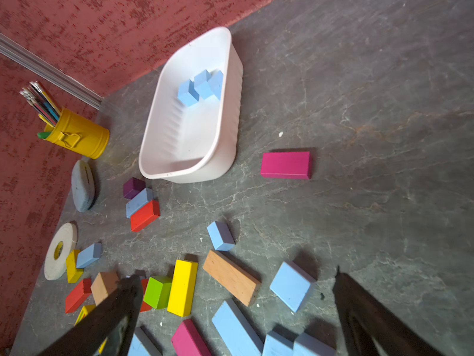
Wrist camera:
Prompt: If a second camera were placed far out along the first camera's view direction, facing back at it, which object would it see as more distant, the long blue block at (220, 234) or the red block at (80, 293)?
Response: the long blue block

Prompt: If x-coordinates increased from the right edge toward the left edge, would the long blue block at (220, 234) have a higher x-coordinate than the red block at (80, 293)?
Response: no

Prompt: An arm moving in from the image's left side grabs the first object it reaches horizontally. Which is it, the red block at (80, 293) or the long blue block at (220, 234)?
Response: the red block

Prompt: If the camera's near clipping plane were pushed steadily outward, which of the red block at (80, 293) or the long blue block at (220, 234) would get clipped first?
Response: the long blue block

